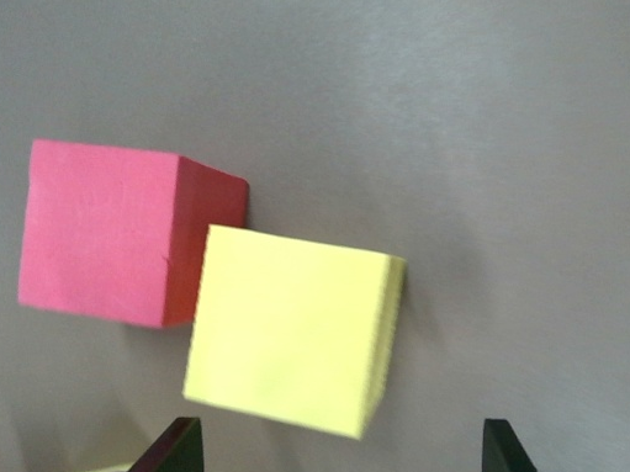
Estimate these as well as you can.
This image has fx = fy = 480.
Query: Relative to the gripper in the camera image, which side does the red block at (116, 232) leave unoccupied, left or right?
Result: Right.
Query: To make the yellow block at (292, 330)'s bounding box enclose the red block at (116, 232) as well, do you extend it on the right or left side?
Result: Left.
